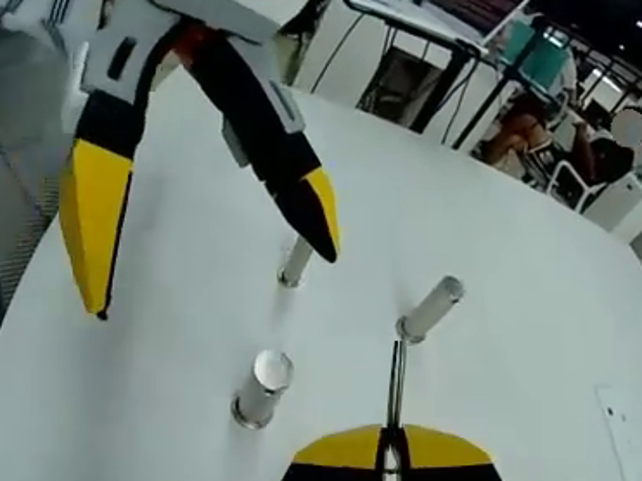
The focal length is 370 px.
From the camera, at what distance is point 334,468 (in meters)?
0.078

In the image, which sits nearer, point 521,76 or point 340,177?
point 340,177

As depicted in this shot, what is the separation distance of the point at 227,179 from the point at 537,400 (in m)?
0.360

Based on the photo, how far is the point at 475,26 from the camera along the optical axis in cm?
54.2

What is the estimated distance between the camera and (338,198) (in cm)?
37.6

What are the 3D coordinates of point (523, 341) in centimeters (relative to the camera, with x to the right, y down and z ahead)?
(20.7, 10.4, 32.6)

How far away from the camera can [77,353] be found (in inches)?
7.05

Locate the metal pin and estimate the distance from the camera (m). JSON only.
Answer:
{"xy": [431, 307], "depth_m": 0.253}

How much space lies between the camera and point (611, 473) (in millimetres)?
231

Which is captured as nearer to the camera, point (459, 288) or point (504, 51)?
point (459, 288)

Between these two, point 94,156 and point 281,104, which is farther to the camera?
point 281,104

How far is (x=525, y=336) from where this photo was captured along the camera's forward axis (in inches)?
13.12

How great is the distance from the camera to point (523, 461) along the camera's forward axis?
0.737 feet

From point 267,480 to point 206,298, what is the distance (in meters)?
0.125

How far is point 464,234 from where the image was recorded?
42.1 centimetres

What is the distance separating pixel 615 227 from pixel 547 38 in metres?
2.182

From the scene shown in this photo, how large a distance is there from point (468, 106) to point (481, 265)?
1.866 metres

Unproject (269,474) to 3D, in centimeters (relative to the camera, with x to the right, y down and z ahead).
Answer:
(-3.4, 13.0, 17.4)
